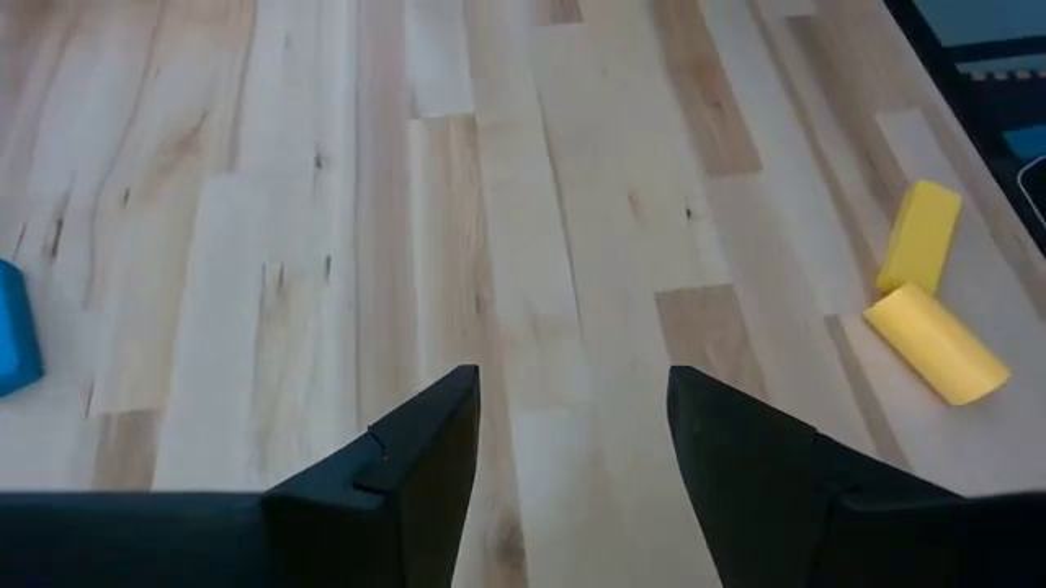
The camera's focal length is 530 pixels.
Relative to the camera, the yellow block at pixel (917,325) sits at a depth of 26 cm.
The physical width of the yellow block at pixel (917,325) comes out to 3 cm.
